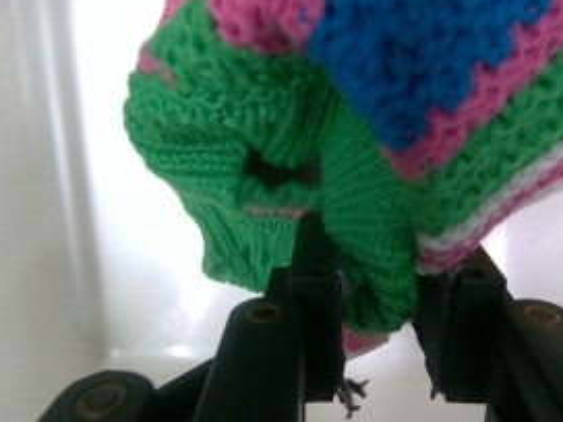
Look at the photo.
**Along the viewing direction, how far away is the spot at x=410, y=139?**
About 62 millimeters.

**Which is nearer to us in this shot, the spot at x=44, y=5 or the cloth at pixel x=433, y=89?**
The cloth at pixel x=433, y=89.

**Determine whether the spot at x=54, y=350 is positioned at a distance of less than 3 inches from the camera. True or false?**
False.

